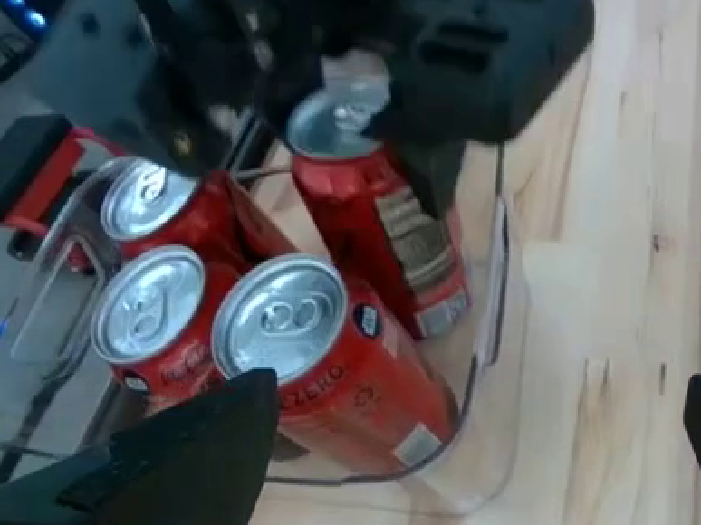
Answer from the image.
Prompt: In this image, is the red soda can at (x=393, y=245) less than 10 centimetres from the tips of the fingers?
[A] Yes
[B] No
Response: B

